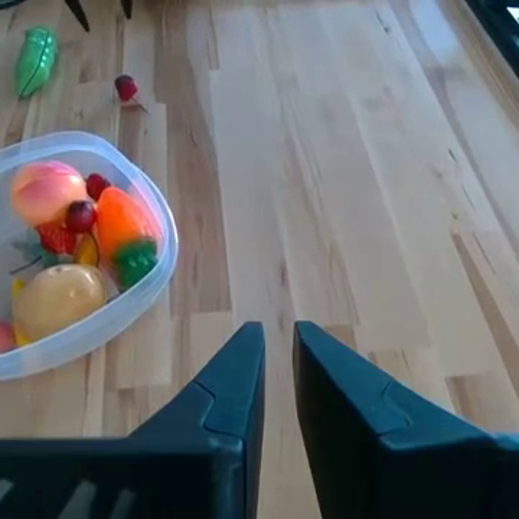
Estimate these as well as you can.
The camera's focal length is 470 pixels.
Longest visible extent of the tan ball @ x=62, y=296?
5.9 centimeters.

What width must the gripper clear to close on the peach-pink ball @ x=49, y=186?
5.2 centimeters.

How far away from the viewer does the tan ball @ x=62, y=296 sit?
28.6 centimeters.

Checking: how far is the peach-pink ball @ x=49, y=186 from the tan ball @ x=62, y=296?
9.3 centimeters.

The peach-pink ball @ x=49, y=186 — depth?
33.4 centimeters.

